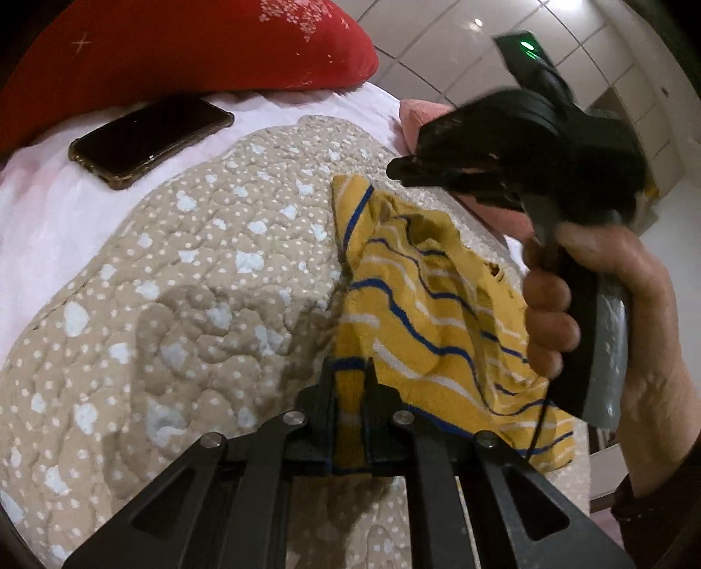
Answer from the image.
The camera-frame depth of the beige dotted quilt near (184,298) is 106 millimetres.
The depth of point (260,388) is 106 millimetres.
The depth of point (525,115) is 71 millimetres.
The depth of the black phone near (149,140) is 135 millimetres.
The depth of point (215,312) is 112 millimetres.
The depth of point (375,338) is 125 millimetres.
